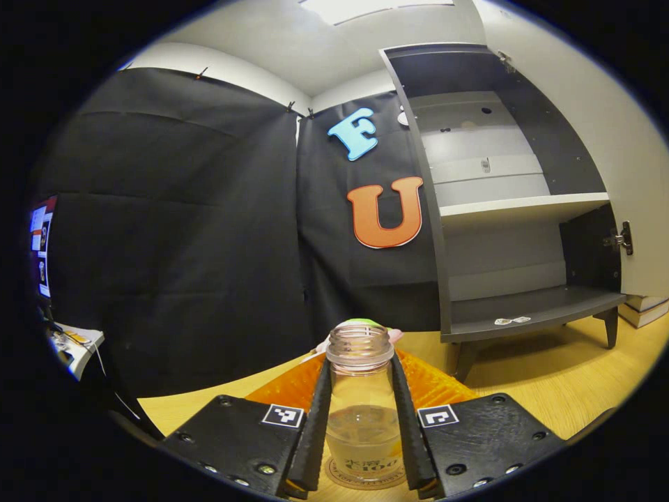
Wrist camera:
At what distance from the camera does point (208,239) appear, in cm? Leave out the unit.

71.2

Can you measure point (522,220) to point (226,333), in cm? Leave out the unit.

93.4

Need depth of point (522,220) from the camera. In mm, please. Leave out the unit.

299

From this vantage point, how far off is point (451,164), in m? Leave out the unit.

0.515

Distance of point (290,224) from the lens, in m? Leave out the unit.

0.919

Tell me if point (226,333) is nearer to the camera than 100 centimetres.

yes

